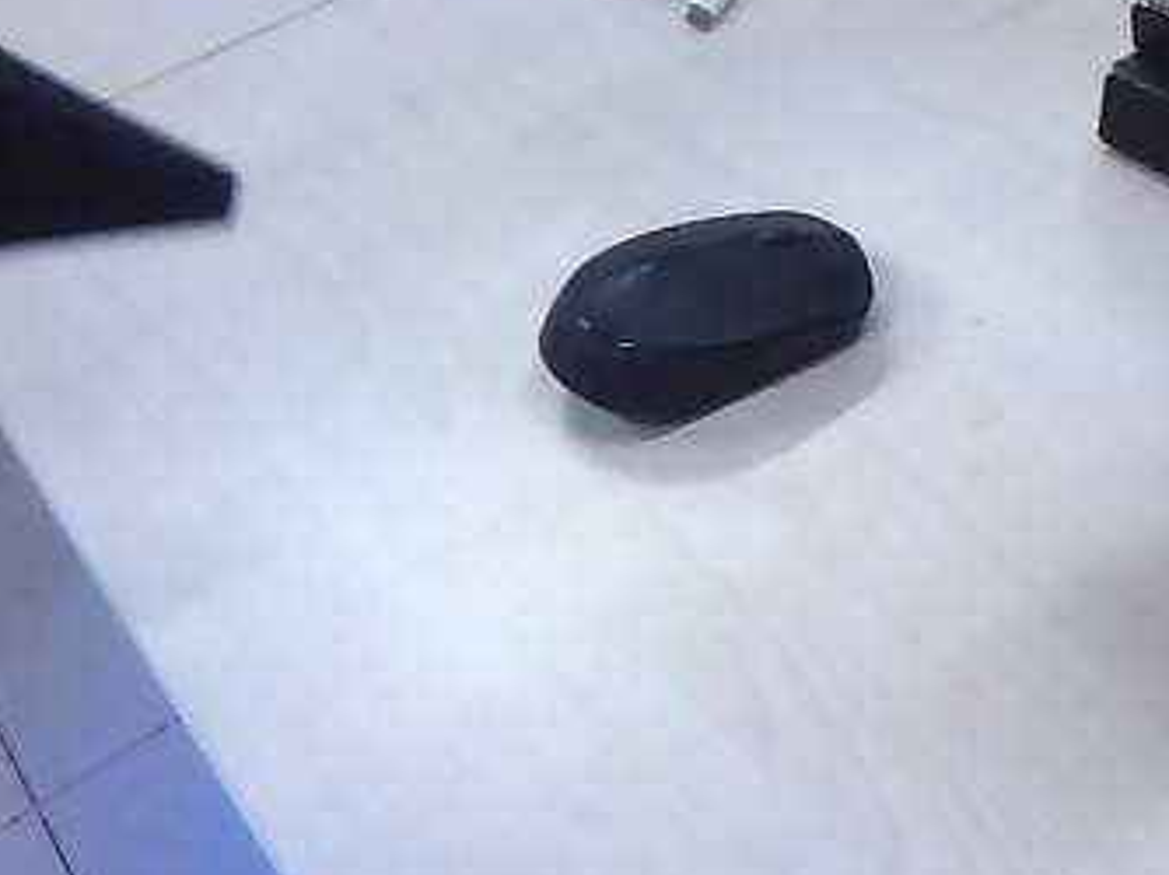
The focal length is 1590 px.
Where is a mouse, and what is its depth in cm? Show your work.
Pixel: (698, 309)
Opposite edges: (561, 380), (849, 236)
Span in the image = √((849 − 561)² + (380 − 236)²) = 322 px
Physical span ≈ 9.5 cm
Distance = focal length × physical span / span in the image = 1590 × 9.5 / 322 = 46.9 cm
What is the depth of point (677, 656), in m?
0.39
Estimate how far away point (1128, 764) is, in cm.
35.3
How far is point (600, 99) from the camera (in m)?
0.58
